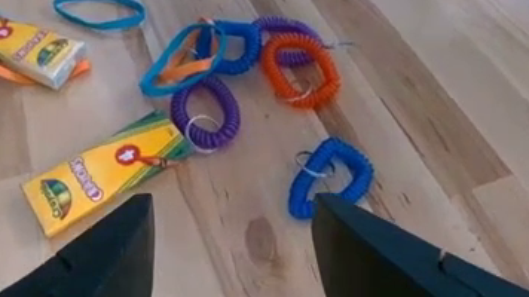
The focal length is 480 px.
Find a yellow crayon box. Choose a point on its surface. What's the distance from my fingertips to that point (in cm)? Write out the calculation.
Where the fingertips would meet: pixel (244, 208), depth ≈ 10.9 cm
Yellow crayon box: pixel (76, 187), depth ≈ 27.6 cm
Forward = object depth - fingertip depth = 27.6 - 10.9 = 16.7 cm
Right of the fingertips ≈ -8.1 cm
Down from the fingertips ≈ 1.7 cm
Distance = √(forward² + right² + down²) = √(16.7² + (-8.1)² + 1.7²) = 18.6 cm
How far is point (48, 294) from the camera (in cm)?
6.1
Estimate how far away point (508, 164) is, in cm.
28.2
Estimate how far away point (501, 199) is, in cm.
26.9
